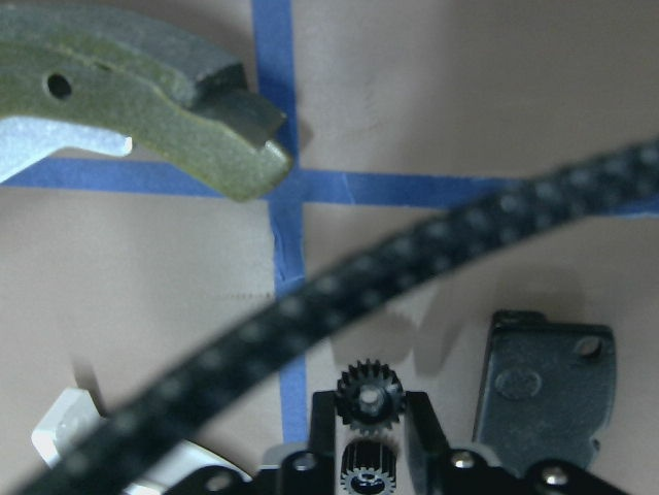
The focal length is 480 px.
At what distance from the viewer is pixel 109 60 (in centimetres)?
9.9

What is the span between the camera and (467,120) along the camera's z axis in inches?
4.87

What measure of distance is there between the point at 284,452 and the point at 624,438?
12.1cm

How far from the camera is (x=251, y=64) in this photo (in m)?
0.123

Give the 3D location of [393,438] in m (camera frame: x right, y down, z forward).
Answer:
(0.024, 0.072, 0.183)

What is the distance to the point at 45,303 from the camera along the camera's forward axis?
0.170 metres

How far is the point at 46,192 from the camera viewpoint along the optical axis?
148 millimetres

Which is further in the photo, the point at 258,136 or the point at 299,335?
the point at 299,335

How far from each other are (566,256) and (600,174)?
0.025m

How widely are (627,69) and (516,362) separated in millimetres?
85

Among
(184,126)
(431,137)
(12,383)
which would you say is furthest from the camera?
(12,383)

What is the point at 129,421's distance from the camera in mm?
140

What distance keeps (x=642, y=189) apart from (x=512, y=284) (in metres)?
0.043

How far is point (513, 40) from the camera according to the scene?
0.114m

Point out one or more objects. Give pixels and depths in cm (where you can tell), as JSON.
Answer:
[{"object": "small black bearing gear", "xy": [370, 390], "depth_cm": 15.0}, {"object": "blurred black cable", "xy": [432, 258]}]

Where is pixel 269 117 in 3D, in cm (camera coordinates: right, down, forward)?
(-1.6, -3.3, 11.9)

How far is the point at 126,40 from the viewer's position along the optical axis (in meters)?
0.099
